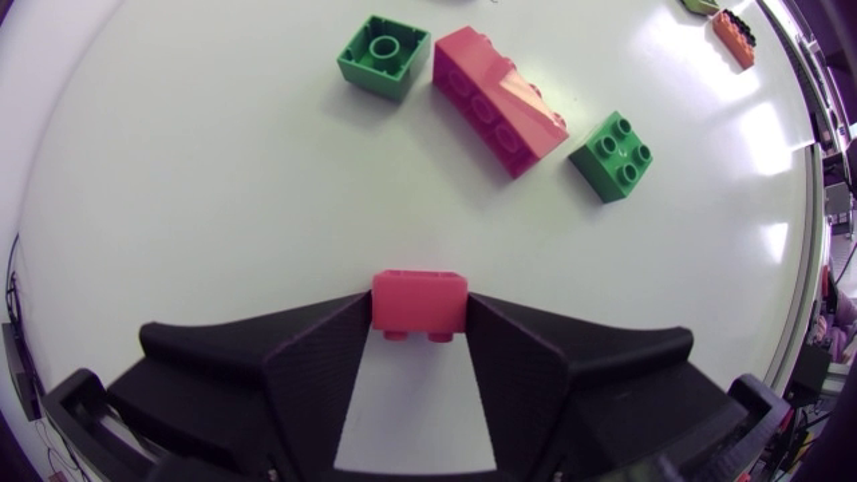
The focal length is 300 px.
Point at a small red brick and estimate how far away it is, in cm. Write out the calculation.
Position in the image: (418, 297)
Edges: (417, 333), (420, 271)
Apparent size = √((420 - 417)² + (333 - 271)²) = 62 px
Actual size ≈ 1.9 cm
Distance = focal length × actual size / apparent size = 300 × 1.9 / 62 = 9.2 cm
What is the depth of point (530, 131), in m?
0.103
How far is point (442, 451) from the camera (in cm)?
11.8
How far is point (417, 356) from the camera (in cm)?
12.4
